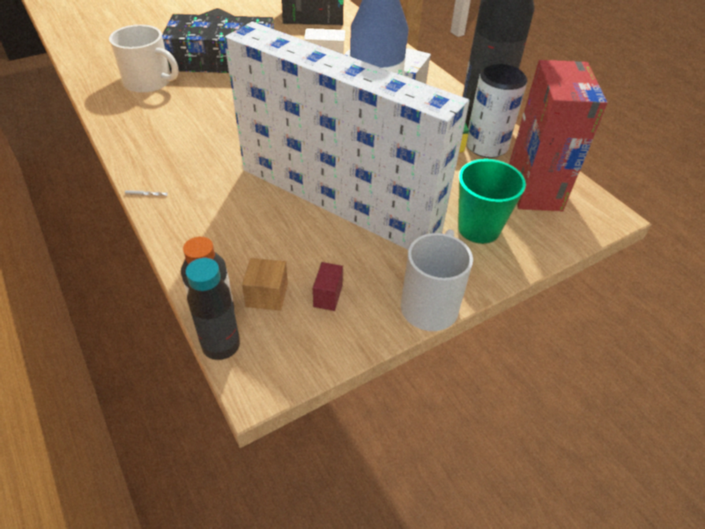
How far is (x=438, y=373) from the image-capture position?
1649 mm

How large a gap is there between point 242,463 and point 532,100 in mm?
1139

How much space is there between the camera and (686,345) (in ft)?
5.715

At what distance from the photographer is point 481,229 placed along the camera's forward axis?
71.4 centimetres

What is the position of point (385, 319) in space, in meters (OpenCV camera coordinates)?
(0.038, 0.063, 0.651)

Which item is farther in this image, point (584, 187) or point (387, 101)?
point (584, 187)

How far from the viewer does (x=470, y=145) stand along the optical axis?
865 millimetres

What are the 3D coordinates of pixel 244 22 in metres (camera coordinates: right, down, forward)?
(-0.193, -0.432, 1.011)

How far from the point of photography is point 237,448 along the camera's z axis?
58.23 inches

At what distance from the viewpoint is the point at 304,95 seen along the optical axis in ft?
2.173

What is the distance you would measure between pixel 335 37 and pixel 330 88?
46.4 cm

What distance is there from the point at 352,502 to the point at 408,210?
96.7 cm

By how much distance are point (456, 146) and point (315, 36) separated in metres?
0.530

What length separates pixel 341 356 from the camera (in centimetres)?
61.6

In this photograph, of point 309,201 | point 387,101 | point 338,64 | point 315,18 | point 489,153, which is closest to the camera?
point 387,101

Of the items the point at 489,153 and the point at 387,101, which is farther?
the point at 489,153

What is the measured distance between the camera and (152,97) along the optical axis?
3.117 feet
